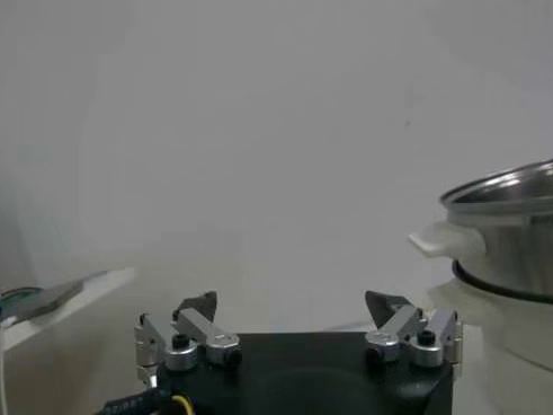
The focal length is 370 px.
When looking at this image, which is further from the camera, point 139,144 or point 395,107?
point 139,144

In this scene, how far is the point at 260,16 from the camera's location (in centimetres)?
66.1

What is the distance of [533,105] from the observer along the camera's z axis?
0.608 meters

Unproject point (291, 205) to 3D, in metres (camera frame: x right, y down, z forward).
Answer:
(0.026, -0.003, 0.672)

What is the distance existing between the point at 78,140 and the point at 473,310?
722 mm

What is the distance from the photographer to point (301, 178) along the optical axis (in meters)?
0.666

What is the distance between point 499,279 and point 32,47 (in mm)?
867

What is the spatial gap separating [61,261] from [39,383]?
0.878 ft

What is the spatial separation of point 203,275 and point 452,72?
562mm

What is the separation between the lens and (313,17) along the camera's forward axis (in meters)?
0.650

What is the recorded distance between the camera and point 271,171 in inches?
26.47

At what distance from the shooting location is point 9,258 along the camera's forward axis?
0.755m

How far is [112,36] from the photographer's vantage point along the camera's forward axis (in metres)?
0.698

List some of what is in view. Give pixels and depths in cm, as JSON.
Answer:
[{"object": "steamer", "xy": [551, 226], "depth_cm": 23.9}]

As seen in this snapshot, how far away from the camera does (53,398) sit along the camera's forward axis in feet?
2.471

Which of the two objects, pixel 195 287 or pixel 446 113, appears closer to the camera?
pixel 446 113

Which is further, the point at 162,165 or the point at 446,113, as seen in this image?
the point at 162,165

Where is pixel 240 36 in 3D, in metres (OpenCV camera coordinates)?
(-0.065, -0.305, 0.666)
